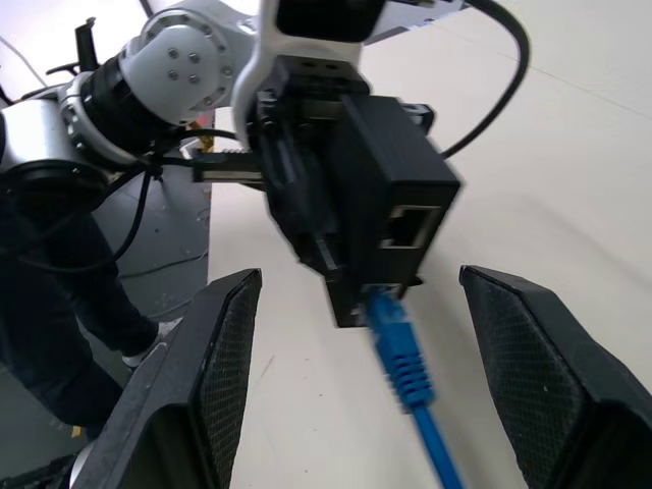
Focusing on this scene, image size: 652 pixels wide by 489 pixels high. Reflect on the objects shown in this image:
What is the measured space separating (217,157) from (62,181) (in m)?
0.15

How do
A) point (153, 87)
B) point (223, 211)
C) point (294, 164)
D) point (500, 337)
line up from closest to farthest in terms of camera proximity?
1. point (500, 337)
2. point (294, 164)
3. point (153, 87)
4. point (223, 211)

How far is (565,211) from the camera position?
0.27 meters

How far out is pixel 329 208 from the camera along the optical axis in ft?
0.40

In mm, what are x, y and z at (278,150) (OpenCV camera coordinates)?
(-14, -32, 139)

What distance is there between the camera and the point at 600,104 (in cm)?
35.3

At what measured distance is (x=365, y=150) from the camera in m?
0.10

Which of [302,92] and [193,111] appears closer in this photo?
[302,92]

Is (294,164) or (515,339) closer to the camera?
(515,339)

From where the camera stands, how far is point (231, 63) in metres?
0.22

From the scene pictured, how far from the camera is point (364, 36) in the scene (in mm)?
157

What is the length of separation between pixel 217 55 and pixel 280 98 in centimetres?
9.4

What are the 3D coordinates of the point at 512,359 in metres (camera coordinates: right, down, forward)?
(0.037, 0.022, 0.077)

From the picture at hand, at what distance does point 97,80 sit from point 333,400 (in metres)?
0.23

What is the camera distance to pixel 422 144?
10.4 centimetres

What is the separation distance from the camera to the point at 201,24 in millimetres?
206

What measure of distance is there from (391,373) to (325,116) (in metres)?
0.09
